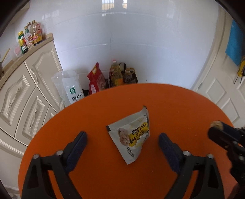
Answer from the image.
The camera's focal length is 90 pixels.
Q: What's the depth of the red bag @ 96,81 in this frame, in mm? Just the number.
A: 910
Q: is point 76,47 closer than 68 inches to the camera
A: Yep.
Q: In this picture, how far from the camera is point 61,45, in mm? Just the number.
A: 665
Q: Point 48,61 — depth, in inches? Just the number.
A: 24.2
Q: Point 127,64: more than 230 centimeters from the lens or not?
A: Nope.
